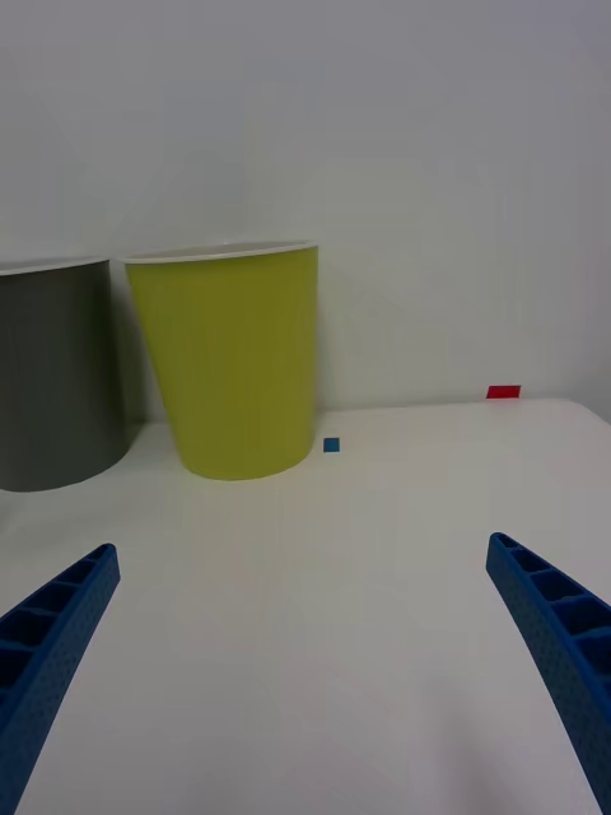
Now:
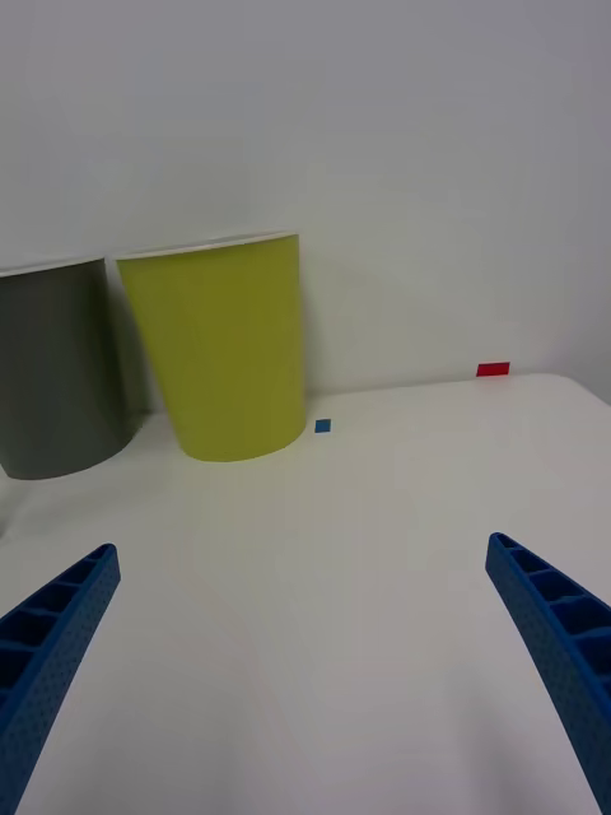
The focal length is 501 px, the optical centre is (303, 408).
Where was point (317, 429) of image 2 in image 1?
[326, 448]
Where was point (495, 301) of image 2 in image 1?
[509, 322]
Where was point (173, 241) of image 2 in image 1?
[182, 245]
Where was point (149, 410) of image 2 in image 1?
[146, 419]
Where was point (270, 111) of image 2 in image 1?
[290, 116]
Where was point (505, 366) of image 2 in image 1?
[516, 389]
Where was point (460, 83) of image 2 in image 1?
[486, 99]
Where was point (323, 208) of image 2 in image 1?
[340, 219]
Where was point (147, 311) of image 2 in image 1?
[155, 318]
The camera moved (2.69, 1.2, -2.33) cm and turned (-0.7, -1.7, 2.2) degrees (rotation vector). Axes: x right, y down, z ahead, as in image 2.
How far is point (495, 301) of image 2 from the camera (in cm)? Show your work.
Match in image 1: (509, 322)
Lens distortion: small
Corrected for the turn = (509, 322) rotated by (0.7, 1.7, -2.2) degrees = (523, 306)
Disparity in x = 523 − 495 = 28 px
Pixels from centre = 523 − 303 = 220 px
Depth = (focal length × move right − pixels from centre × move ahead) ÷ disparity = (501 × 2.69 − 220 × (-2.33)) ÷ 28 = (1347.69 − (-512.6)) ÷ 28 = 1860.29 ÷ 28 = 66.4 cm
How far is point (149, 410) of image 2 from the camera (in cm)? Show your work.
Match in image 1: (146, 419)
Lens distortion: small
Corrected for the turn = (146, 419) rotated by (0.7, 1.7, -2.2) degrees = (163, 418)
Disparity in x = 163 − 149 = 14 px
Pixels from centre = 163 − 303 = -140 px
Depth = (focal length × move right − pixels from centre × move ahead) ÷ disparity = (501 × 2.69 − (-140) × (-2.33)) ÷ 14 = (1347.69 − 326.2) ÷ 14 = 1021.49 ÷ 14 = 73.0 cm
